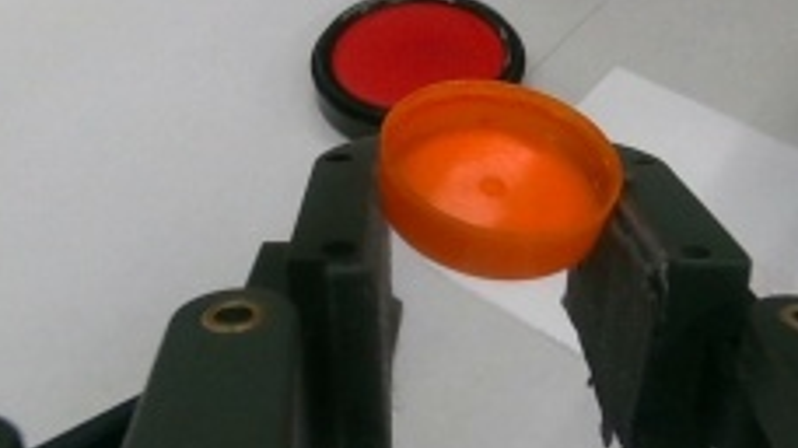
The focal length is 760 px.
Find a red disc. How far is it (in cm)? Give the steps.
Position in the image: (418, 54)
Opposite edges: (315, 85), (499, 18)
Size in the image = √((499 - 315)² + (85 - 18)²) = 196 px
Real size ≈ 6.6 cm
Distance from the camera = focal length · real size / size in the image = 760 · 6.6 / 196 = 25.6 cm
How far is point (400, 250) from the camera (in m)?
0.214
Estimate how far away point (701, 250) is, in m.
0.081
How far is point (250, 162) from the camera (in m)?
0.236
